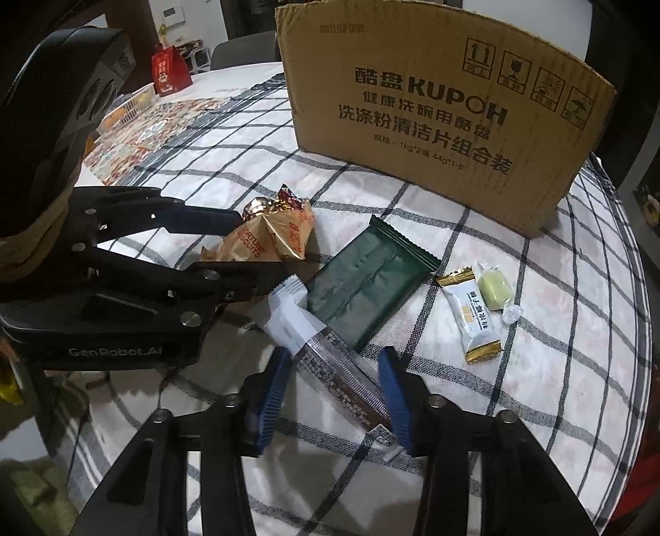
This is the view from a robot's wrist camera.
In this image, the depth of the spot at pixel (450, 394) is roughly 118 millimetres.
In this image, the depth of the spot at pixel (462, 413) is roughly 68 millimetres.
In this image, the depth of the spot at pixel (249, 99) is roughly 337 millimetres.
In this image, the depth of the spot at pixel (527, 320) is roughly 133 millimetres.
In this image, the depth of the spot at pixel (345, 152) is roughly 202 millimetres.
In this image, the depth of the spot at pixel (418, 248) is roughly 148 millimetres.
